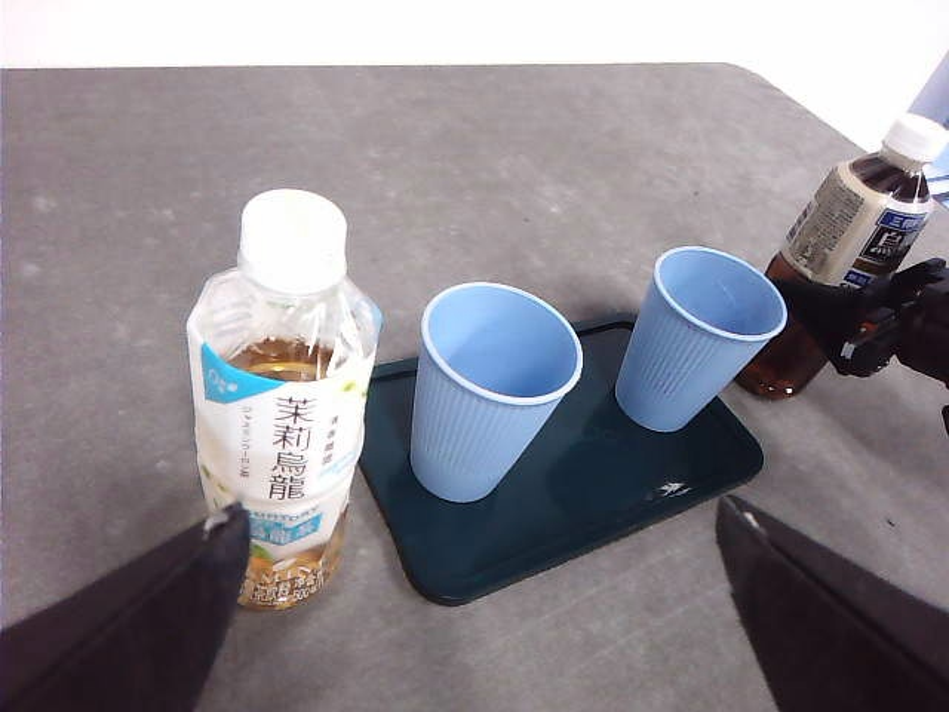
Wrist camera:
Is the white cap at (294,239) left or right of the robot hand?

To bring the tool in line with the white cap at (294,239), nudge it left.

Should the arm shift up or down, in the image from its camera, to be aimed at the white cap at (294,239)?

To aim directly at the white cap at (294,239), the end effector must shift, in its own camera frame, up.

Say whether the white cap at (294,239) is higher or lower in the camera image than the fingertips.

The white cap at (294,239) is higher in the camera image.

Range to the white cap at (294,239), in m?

The white cap at (294,239) lies at roughly 0.198m from the camera.

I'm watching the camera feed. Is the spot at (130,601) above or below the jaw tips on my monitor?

The spot at (130,601) appears below the jaw tips in the image.

